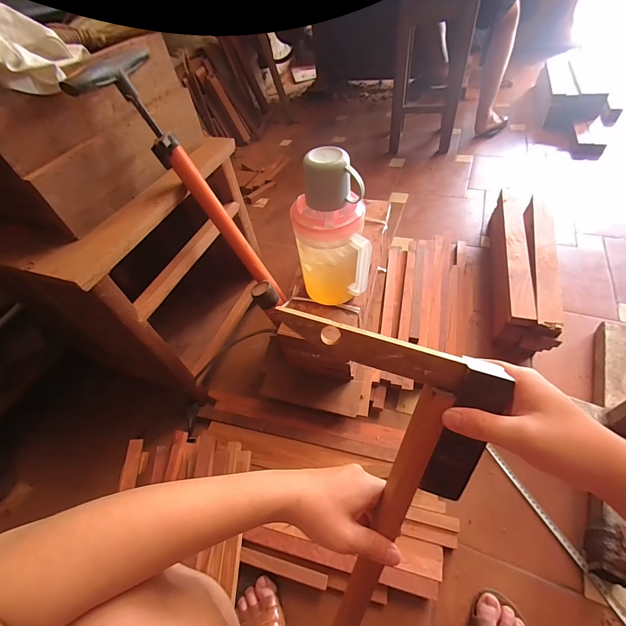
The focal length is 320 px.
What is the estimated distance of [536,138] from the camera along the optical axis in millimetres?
1685

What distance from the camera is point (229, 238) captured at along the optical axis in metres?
0.687

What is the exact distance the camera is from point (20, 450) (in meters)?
0.787

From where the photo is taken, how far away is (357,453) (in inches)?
28.34

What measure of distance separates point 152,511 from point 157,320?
67.6cm

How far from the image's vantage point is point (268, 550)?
0.615 m

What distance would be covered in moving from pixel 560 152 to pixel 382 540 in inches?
79.62

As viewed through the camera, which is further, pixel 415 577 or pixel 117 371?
pixel 117 371

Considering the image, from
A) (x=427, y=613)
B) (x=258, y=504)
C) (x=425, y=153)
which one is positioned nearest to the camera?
(x=258, y=504)

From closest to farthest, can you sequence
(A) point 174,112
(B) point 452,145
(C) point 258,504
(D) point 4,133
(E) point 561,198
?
1. (C) point 258,504
2. (D) point 4,133
3. (A) point 174,112
4. (E) point 561,198
5. (B) point 452,145

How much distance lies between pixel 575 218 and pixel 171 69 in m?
1.486

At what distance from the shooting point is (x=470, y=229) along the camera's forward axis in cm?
119.2

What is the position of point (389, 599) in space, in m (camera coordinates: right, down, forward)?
(0.139, 0.522, 0.578)

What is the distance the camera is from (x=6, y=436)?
75.3 cm

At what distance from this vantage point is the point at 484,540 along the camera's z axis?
0.625 meters

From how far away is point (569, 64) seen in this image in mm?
1709

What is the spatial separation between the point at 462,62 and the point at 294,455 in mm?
1681

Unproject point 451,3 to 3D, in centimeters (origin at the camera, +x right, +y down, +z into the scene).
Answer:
(55.7, -124.6, 127.7)

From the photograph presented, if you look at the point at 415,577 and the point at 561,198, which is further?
the point at 561,198

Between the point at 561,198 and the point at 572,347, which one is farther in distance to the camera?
the point at 561,198

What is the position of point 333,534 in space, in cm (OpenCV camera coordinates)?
(1.9, 20.3, 29.1)

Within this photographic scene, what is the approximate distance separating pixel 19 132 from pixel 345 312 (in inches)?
23.50

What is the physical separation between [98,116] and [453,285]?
945 millimetres
